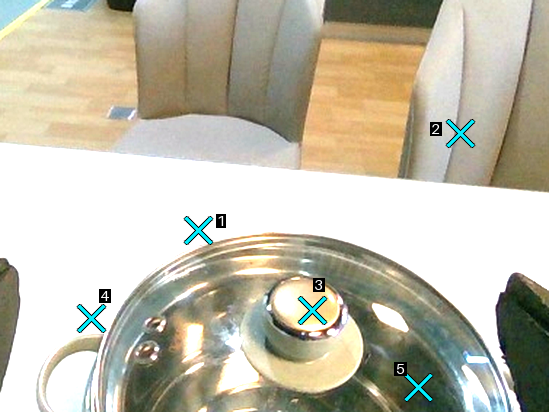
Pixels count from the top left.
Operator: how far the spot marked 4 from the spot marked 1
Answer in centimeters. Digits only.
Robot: 17.8
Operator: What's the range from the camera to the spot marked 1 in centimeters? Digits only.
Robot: 69.4
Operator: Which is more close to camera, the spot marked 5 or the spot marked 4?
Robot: spot marked 5
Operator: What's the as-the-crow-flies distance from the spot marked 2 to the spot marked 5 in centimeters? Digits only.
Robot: 89.7
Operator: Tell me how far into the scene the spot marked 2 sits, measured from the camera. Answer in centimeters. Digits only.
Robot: 120.8
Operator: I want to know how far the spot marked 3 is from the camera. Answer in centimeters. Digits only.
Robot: 34.2
